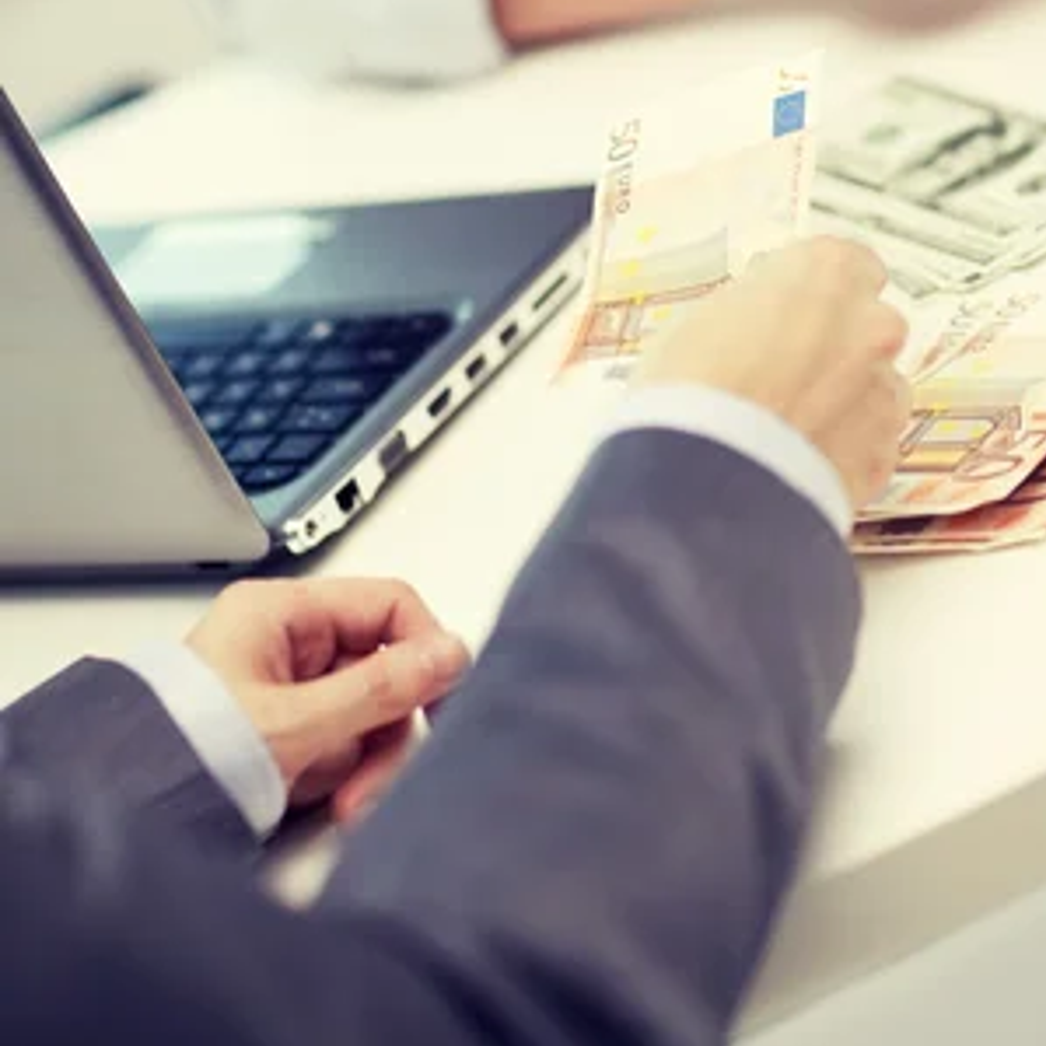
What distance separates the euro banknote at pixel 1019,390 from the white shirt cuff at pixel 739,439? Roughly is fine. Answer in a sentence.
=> Measured in 3D, the distance from the euro banknote at pixel 1019,390 to the white shirt cuff at pixel 739,439 is 0.13 metres.
